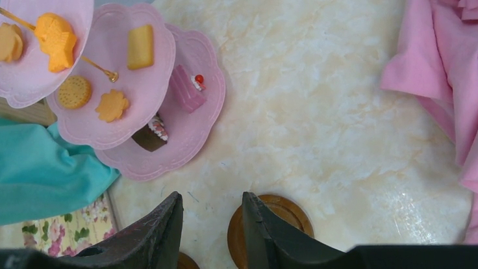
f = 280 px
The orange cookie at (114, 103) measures 4 cm across.
